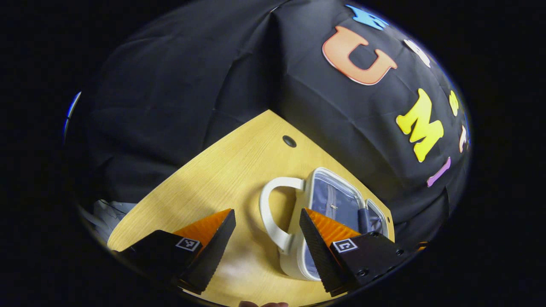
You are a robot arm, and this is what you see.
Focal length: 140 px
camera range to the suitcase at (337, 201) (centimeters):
24.7
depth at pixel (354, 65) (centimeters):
31.8
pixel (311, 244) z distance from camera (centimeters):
9.0
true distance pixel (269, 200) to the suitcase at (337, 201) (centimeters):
14.8
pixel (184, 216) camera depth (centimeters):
11.9
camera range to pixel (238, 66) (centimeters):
37.4
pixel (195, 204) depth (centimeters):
13.9
